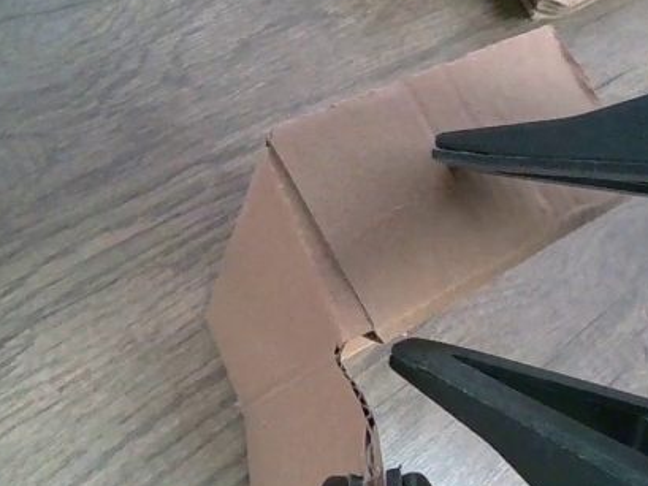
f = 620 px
From the look of it, the spot at pixel (89, 209) is 0.31 meters from the camera.
The camera's distance to the spot at pixel (49, 15) comes out to 0.33 meters.
The z-distance from the camera to the spot at pixel (357, 217) is 0.14 meters.
The spot at pixel (377, 7) and the spot at pixel (187, 217) differ in depth, and the closer of them is the spot at pixel (187, 217).
From the lens, the spot at pixel (550, 122) is about 0.12 meters away.
